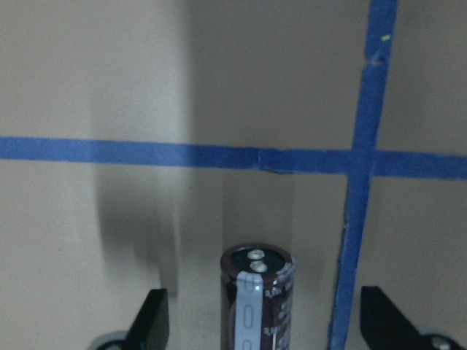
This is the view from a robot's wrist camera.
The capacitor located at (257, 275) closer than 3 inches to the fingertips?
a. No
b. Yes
b

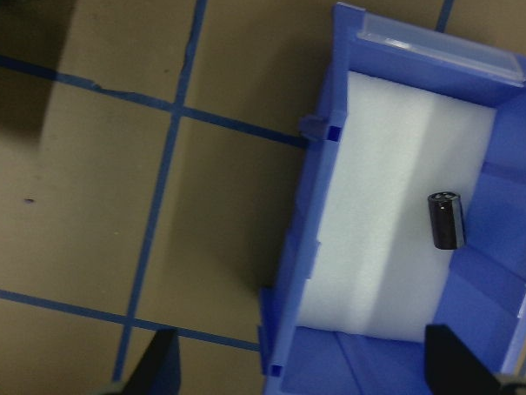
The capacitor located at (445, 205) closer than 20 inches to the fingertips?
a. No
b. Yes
b

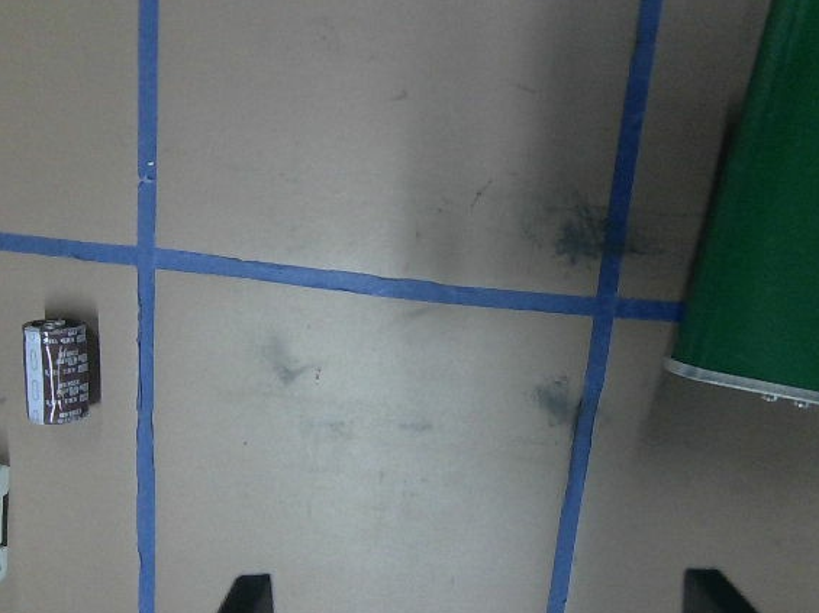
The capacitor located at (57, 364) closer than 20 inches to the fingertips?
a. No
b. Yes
b

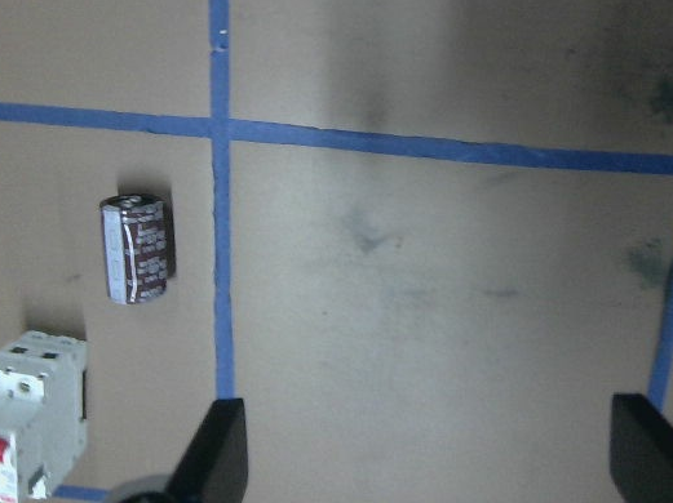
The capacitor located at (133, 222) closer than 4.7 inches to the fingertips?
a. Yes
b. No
b

